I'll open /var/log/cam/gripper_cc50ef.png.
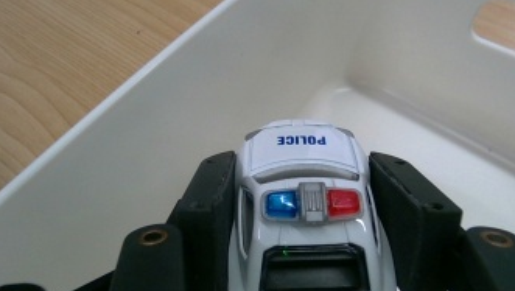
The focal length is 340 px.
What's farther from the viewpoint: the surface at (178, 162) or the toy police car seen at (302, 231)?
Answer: surface at (178, 162)
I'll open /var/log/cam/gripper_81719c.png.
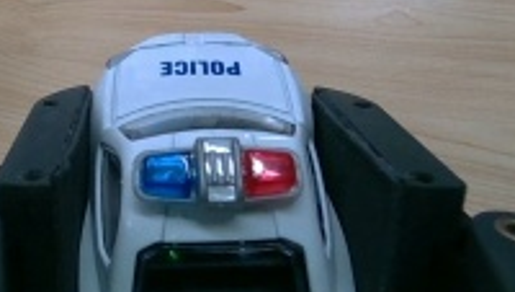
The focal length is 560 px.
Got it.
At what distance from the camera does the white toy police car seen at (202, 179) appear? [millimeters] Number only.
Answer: 80
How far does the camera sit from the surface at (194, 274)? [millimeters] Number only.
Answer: 81
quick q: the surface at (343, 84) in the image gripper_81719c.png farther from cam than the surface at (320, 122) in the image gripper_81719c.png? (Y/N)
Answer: Y.
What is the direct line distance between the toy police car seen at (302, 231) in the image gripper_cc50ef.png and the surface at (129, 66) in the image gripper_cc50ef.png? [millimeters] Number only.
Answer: 200
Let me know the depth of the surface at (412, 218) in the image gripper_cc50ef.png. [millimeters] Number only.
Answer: 73
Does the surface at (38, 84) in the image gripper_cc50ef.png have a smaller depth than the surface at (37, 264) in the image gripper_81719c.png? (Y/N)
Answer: N.
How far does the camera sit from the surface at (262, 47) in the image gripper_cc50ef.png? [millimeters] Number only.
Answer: 139
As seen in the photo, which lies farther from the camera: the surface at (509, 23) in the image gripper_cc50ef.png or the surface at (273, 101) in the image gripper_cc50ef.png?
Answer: surface at (509, 23) in the image gripper_cc50ef.png
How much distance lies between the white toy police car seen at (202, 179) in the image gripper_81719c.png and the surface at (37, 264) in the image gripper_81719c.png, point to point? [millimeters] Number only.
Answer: 25
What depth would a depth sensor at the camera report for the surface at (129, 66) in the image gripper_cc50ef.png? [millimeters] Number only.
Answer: 237
